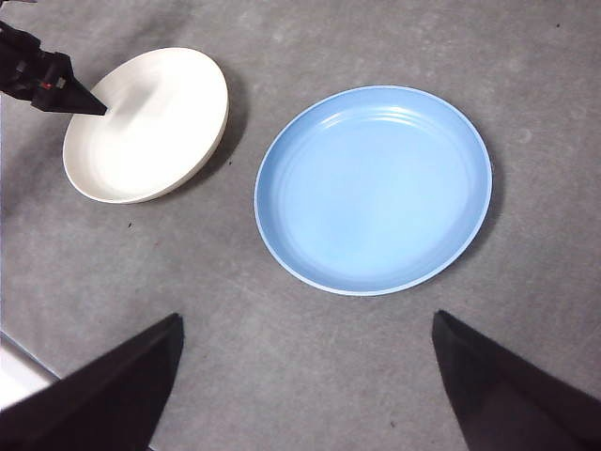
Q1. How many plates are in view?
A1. There are two plates in view.

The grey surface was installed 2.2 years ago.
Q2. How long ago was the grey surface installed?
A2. The grey surface was installed 2.2 years ago.

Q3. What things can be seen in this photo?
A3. A blue plate, a cream-white plate, a dark pointed object at the upper left and two dark gripper fingers are in view on a grey surface.

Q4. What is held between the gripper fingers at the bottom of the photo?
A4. Nothing

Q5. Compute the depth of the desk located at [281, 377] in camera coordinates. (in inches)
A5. 13.3

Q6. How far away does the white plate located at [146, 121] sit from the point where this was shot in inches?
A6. 19.3

